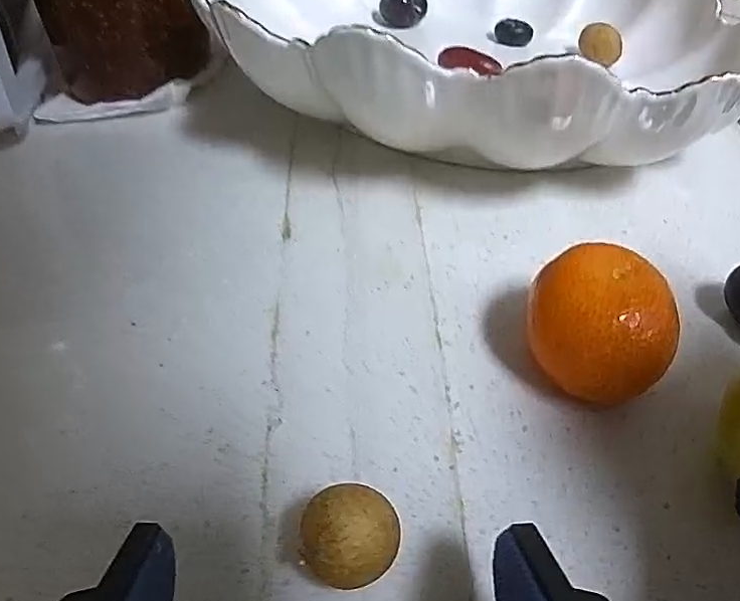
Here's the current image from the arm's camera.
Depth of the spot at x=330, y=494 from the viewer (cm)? 12.8
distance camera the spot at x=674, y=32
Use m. 0.312
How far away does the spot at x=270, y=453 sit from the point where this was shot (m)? 0.158
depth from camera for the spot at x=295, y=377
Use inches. 6.9
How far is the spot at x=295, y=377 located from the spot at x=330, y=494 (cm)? 5.3
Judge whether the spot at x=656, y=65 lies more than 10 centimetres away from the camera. Yes
